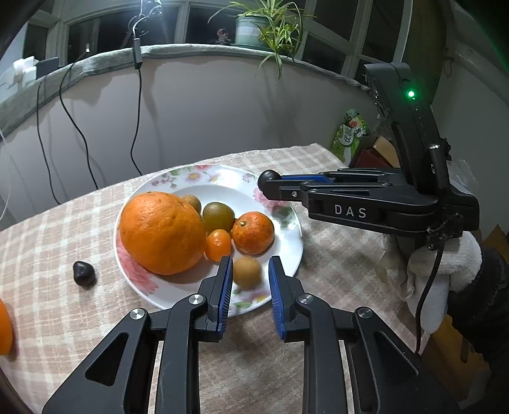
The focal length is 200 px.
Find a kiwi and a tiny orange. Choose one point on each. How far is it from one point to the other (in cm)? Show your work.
Kiwi: at (219, 217), depth ≈ 18.0 cm
Tiny orange: at (218, 244), depth ≈ 16.6 cm
Gap in the image plane ≈ 2.3 cm
Depth gap = 18.0 − 16.6 = 1.4 cm
Distance = √(gap in the image plane² + depth gap²) = √(2.3² + 1.4²) = 2.7 cm
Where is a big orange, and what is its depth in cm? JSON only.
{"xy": [162, 232], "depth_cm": 11.7}
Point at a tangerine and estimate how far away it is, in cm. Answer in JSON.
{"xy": [253, 232], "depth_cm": 16.9}
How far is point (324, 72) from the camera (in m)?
0.485
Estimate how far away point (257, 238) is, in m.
0.169
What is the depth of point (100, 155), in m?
0.330
